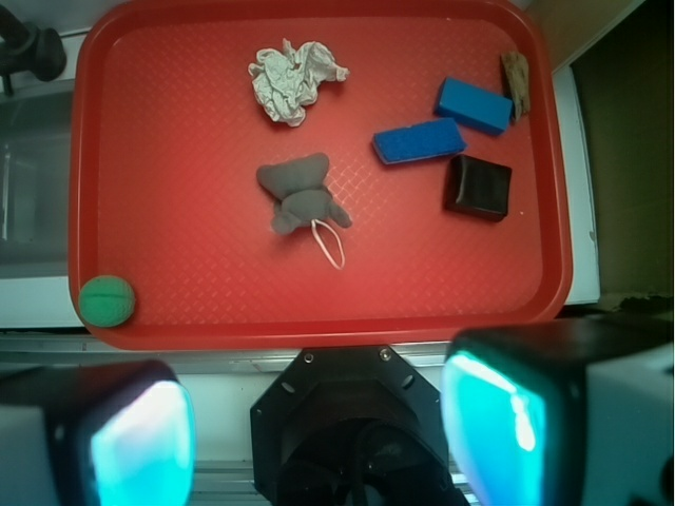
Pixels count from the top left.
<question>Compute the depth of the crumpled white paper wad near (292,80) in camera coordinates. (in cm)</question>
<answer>27.5cm</answer>
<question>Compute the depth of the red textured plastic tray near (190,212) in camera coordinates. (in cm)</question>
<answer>27.6cm</answer>
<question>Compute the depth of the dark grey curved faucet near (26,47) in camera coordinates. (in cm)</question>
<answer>25.3cm</answer>
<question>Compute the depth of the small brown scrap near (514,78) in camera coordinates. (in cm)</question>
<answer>27.8cm</answer>
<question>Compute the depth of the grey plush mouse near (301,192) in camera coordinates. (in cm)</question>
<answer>25.3cm</answer>
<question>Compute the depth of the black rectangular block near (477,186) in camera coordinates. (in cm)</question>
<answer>26.3cm</answer>
